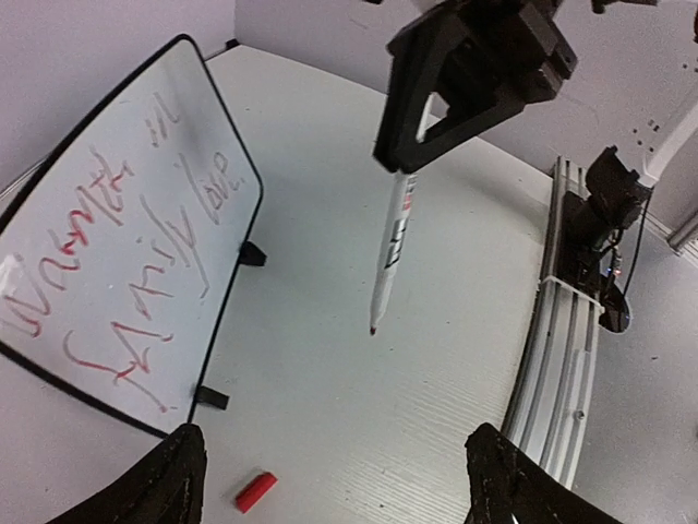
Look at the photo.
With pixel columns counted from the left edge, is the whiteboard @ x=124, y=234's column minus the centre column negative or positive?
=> negative
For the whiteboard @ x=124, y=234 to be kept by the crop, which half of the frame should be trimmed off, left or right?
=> right
